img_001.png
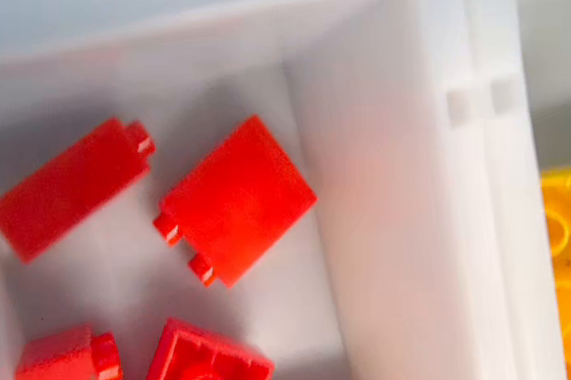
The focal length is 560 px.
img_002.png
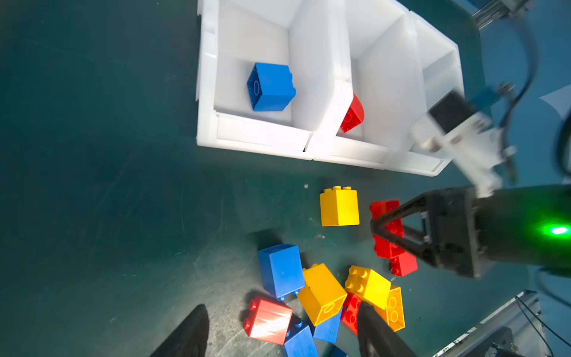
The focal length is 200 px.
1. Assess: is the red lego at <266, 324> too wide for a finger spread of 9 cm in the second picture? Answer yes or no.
no
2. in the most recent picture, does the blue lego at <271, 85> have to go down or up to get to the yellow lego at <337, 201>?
down
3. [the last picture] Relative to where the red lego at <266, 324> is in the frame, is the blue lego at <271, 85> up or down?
up
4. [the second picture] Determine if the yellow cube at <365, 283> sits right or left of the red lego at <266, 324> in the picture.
right
